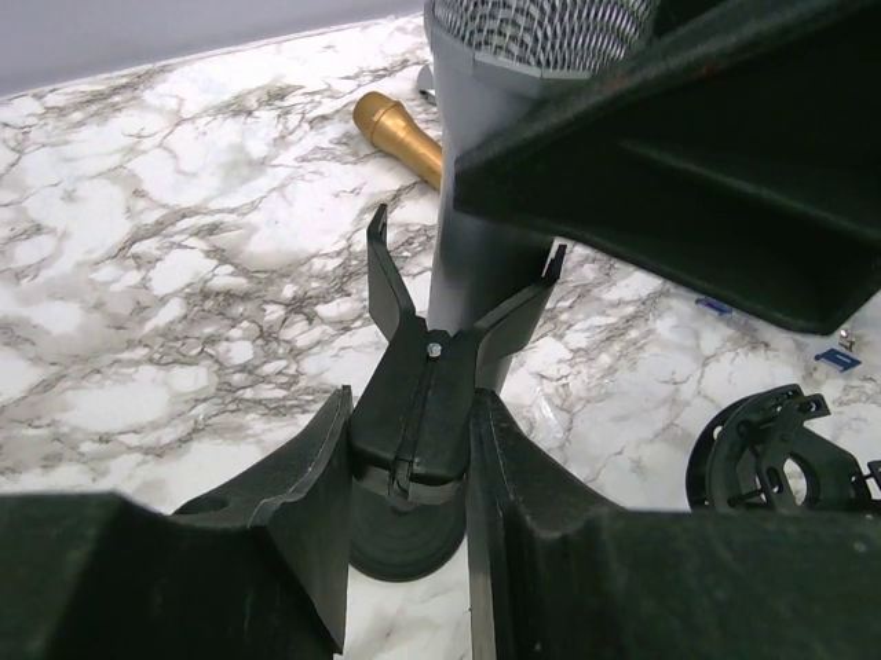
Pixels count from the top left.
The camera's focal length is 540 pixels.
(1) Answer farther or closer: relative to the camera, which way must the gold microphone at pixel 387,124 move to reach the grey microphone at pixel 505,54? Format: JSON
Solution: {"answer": "closer"}
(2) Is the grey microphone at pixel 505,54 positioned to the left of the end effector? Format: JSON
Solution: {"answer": false}
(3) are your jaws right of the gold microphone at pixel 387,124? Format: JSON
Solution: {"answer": true}
